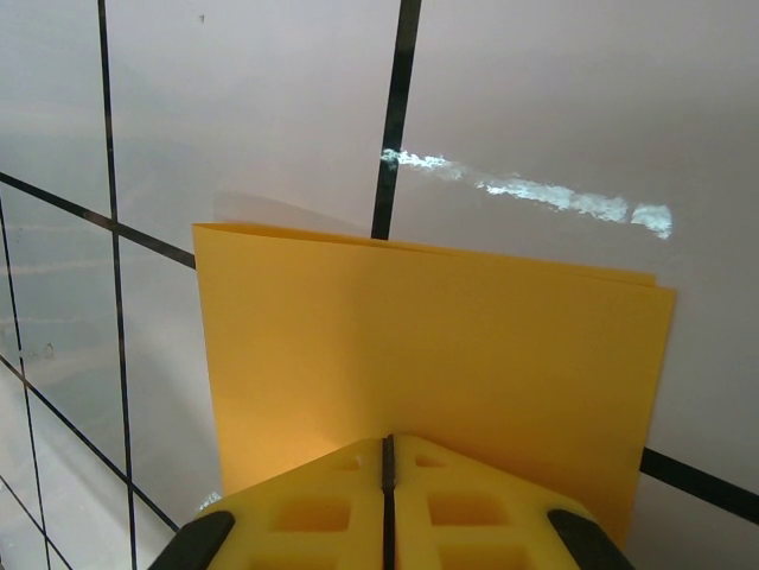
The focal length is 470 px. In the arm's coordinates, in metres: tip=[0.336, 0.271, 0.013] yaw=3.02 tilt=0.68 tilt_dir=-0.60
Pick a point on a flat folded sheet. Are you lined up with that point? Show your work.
Flat folded sheet: pixel (427, 344)
Where the gripper would land if lowered straight down: (395, 458)
Offset right in the image ~ 0.008 m
Offset up in the image ~ 0.025 m
Image right, in the arm's axes = (cos(yaw), sin(yaw)) = (cos(3.02), sin(3.02)) = (-0.993, 0.121)
Image up, in the arm's axes = (-sin(yaw), cos(yaw)) = (-0.121, -0.993)
Move = offset right * image right + offset up * image up = 0.008 * (-0.993, 0.121) + 0.025 * (-0.121, -0.993) = (-0.011, -0.024) m
New position = tip + move = (0.336, 0.271) + (-0.011, -0.024) = (0.325, 0.247) m
Distance to move = sqrt((-0.011)**2 + (-0.024)**2) = 0.026 m
Lined up (within 0.02 m)? 0.026 >= 0.02, so no
